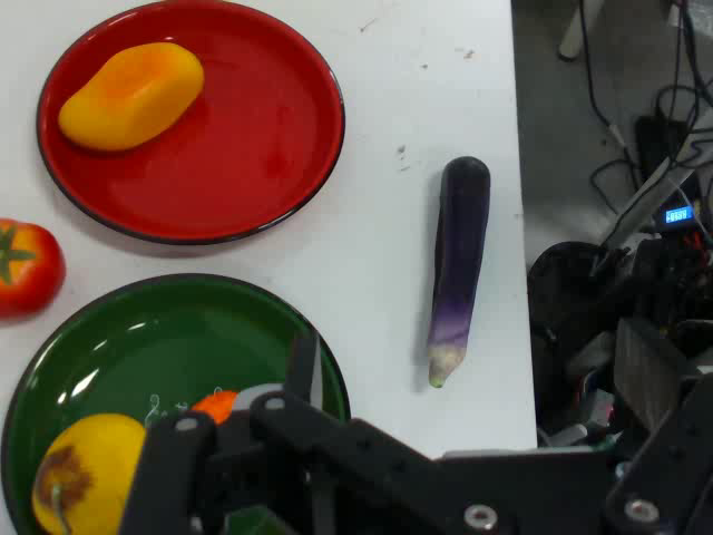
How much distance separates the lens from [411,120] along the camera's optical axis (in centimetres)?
58.9

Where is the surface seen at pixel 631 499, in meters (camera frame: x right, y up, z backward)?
(0.038, -0.033, -0.095)

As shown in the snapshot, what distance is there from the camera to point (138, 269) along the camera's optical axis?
1.675 feet

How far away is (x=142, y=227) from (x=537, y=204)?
1043 millimetres

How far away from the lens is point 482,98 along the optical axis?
0.608 metres

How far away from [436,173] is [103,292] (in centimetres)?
28.1

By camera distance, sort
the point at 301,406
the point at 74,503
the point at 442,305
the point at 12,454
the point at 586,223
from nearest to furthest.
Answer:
the point at 301,406
the point at 74,503
the point at 12,454
the point at 442,305
the point at 586,223

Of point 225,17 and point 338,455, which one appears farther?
point 225,17

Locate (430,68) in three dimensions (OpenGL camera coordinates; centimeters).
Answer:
(6.7, 18.1, -61.6)

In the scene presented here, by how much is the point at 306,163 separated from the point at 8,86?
0.853 ft

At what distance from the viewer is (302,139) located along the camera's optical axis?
56.0cm

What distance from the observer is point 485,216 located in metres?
0.522

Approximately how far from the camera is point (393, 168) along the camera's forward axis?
1.856 ft

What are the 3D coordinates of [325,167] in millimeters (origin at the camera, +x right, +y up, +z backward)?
(-24, 77, -521)

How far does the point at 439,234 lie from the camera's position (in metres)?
0.532

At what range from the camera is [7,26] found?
1.948 ft

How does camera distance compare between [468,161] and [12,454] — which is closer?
[12,454]

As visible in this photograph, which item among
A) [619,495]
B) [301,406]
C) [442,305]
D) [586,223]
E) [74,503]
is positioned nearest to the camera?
[619,495]

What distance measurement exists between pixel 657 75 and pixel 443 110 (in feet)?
3.907

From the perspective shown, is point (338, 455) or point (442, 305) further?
point (442, 305)

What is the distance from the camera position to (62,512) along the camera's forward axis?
0.363 meters

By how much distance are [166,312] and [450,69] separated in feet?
1.102

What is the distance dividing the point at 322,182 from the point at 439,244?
0.103 meters
